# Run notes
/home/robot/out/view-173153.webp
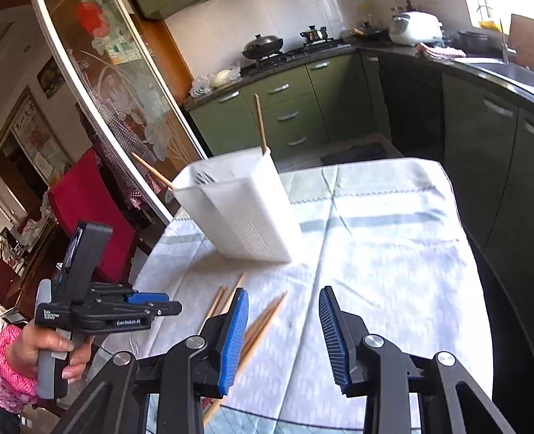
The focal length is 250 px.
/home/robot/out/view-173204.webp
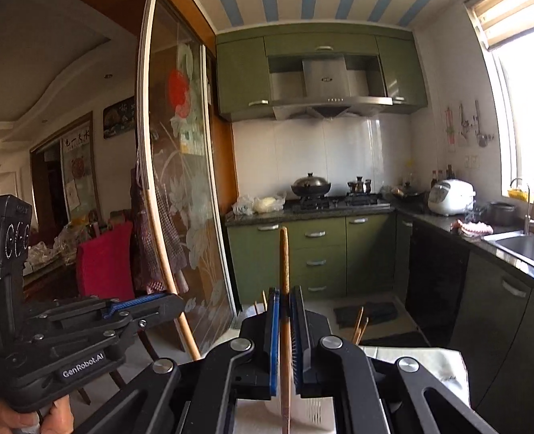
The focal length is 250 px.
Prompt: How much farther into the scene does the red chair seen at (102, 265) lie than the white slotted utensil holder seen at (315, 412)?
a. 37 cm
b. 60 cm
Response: b.

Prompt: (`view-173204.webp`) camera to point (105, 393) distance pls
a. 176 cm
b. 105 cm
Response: b.

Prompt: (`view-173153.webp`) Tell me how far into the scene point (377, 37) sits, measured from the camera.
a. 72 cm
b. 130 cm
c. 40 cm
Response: b.

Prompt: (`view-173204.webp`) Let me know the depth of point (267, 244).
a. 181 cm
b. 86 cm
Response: a.

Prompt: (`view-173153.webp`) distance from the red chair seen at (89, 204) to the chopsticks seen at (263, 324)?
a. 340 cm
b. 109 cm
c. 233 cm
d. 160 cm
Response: b.

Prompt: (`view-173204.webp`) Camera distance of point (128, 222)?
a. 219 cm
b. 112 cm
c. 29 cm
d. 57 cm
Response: b.

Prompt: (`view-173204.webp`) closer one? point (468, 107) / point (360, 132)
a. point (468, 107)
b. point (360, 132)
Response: a.

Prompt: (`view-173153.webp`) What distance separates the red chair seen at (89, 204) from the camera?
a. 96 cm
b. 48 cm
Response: a.

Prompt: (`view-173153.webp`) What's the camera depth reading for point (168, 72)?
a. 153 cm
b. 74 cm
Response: a.

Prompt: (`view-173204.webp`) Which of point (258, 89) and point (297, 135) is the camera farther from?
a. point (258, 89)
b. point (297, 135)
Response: b.

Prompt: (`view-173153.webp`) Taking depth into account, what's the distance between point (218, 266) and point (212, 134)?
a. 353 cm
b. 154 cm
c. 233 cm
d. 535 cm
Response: b.

